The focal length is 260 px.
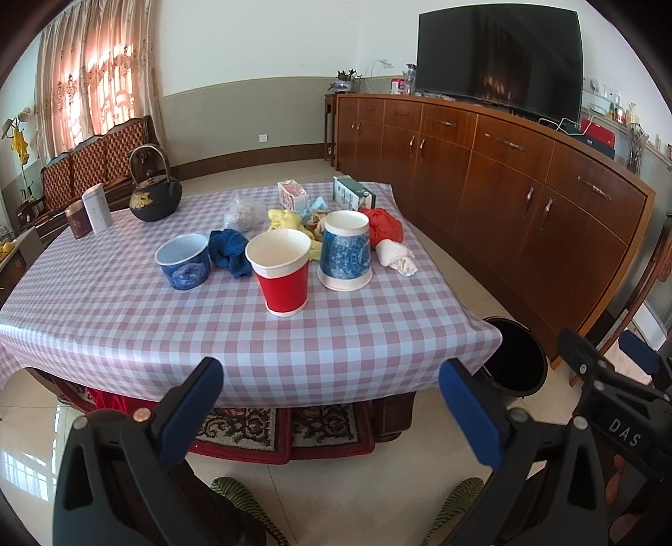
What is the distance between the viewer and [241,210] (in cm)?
42.3

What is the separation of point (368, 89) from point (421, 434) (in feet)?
8.63

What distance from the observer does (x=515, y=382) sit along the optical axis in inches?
21.73

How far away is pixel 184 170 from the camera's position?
7.255 feet

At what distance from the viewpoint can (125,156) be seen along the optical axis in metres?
1.64

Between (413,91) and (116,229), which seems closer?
(116,229)

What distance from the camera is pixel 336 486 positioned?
475 mm

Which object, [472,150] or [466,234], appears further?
[466,234]

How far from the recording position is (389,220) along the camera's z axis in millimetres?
378

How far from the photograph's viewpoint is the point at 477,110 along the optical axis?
0.74m

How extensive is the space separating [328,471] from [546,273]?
95.6 centimetres

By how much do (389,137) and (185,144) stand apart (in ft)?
6.71

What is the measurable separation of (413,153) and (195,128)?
7.024ft

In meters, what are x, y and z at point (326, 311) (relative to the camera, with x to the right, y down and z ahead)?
(-0.001, 0.029, 0.299)

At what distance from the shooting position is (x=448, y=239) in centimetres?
118.2

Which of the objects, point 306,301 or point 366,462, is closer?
point 306,301

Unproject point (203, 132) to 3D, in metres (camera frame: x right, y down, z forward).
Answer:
(-1.266, -1.563, 2.047)

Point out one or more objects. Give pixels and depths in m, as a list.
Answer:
- red paper cup [281,276]: 0.246 m
